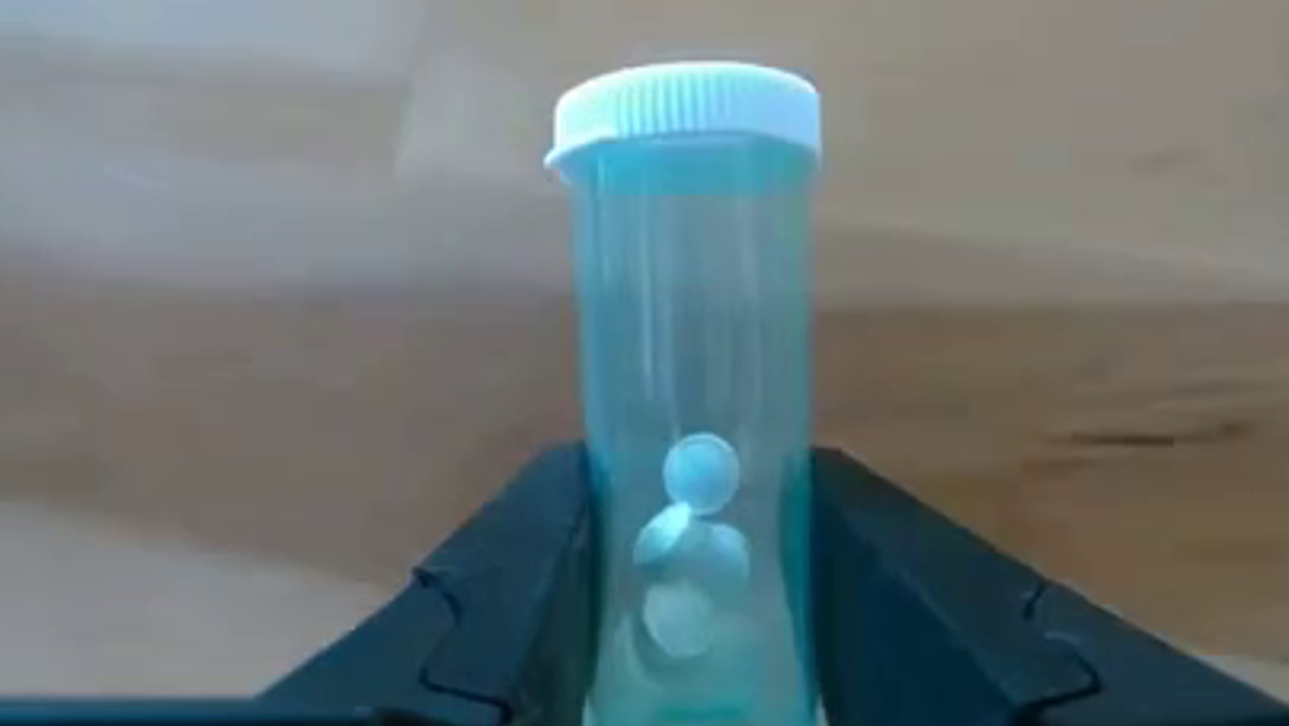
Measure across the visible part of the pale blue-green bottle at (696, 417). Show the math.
Real size ≈ 2.2 cm
Edge pixels: (587, 417), (811, 419)
Size in the image = √((811 − 587)² + (419 − 417)²) = 224 px
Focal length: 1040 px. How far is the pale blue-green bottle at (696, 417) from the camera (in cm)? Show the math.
Depth = focal length × real size / size in the image = 1040 × 2.2 / 224 = 10.2 cm
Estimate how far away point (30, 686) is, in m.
0.145
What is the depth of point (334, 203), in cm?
14.0
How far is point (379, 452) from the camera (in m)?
0.137
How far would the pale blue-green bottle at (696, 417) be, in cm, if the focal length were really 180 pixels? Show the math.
Depth = focal length × real size / size in the image = 180 × 2.2 / 224 = 1.8 cm
